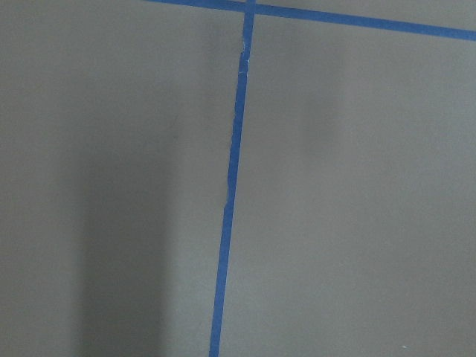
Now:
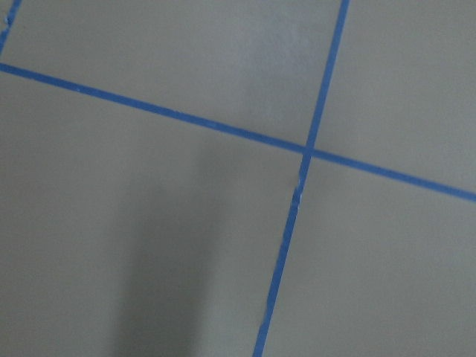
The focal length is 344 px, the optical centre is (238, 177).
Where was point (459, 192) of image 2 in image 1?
[425, 29]
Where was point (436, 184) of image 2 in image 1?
[399, 24]
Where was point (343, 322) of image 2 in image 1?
[311, 189]
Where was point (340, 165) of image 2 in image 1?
[288, 19]
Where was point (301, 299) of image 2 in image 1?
[264, 173]
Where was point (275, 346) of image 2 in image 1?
[243, 225]
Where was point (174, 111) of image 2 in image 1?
out of view
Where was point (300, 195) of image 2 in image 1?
[247, 60]
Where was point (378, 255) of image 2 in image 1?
[342, 114]
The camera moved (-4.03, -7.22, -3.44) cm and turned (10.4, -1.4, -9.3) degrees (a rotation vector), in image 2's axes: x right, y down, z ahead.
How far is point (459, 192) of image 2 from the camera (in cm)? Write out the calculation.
In image 1: (425, 29)
Lens distortion: small
Corrected for the turn = (425, 29) rotated by (-10.4, 1.4, 9.3) degrees = (442, 127)
Shift in y = 127 − 192 = -65 px
Pixels from centre = 127 − 177 = -50 px
Depth = (focal length × move down − pixels from centre × move ahead) ÷ shift = (344 × (-7.22) − (-50) × (-3.44)) ÷ (-65) = (-2483.68 − 172) ÷ (-65) = -2655.68 ÷ (-65) = 40.9 cm
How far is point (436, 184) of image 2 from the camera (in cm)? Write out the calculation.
In image 1: (399, 24)
Lens distortion: small
Corrected for the turn = (399, 24) rotated by (-10.4, 1.4, 9.3) degrees = (417, 119)
Shift in y = 119 − 184 = -65 px
Pixels from centre = 119 − 177 = -58 px
Depth = (focal length × move down − pixels from centre × move ahead) ÷ shift = (344 × (-7.22) − (-58) × (-3.44)) ÷ (-65) = (-2483.68 − 199.52) ÷ (-65) = -2683.2 ÷ (-65) = 41.3 cm
